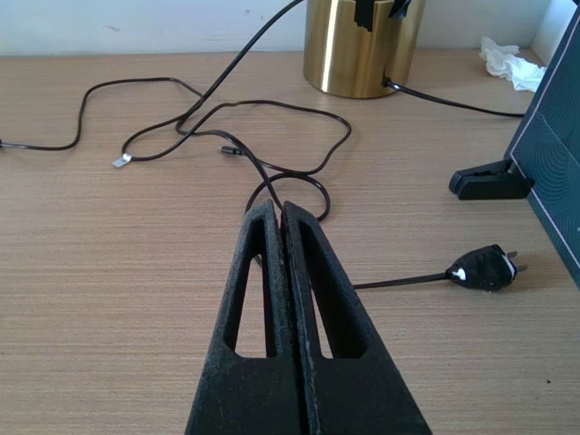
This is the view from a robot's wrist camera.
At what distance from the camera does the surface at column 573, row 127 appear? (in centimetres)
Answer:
37.5
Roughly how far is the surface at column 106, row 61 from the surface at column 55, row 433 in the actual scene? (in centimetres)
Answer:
45.5
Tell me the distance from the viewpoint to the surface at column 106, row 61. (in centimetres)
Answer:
56.2
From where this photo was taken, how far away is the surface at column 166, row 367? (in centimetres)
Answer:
28.9
